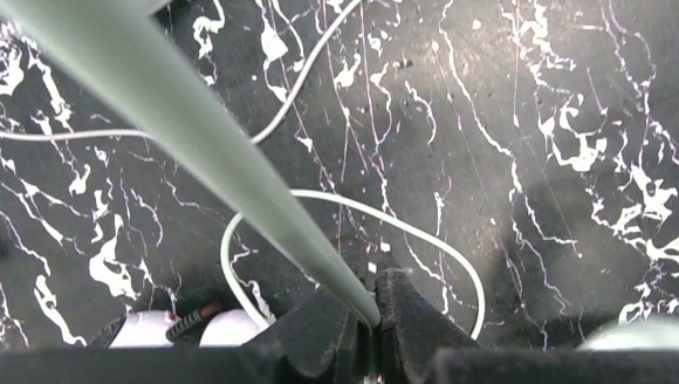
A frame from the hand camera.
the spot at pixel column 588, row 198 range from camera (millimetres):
299
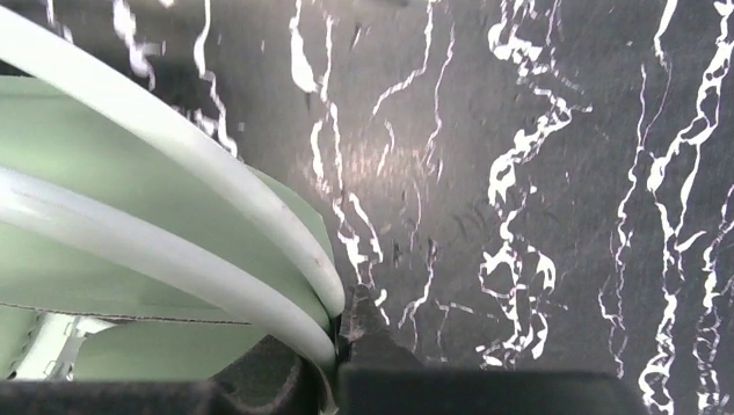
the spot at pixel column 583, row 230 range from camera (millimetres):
312
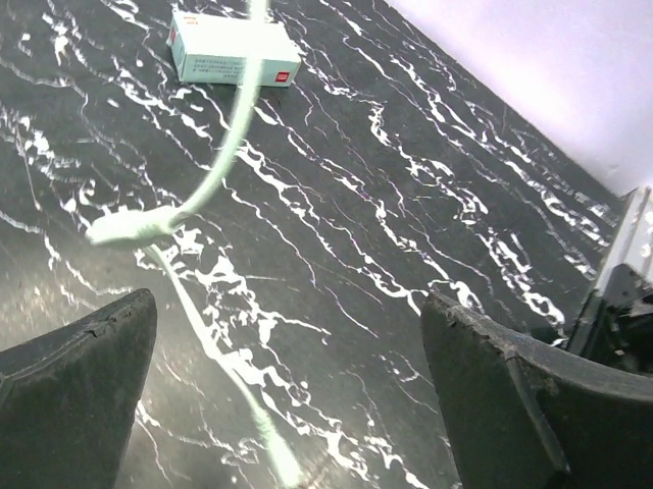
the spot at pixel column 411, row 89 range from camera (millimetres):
543
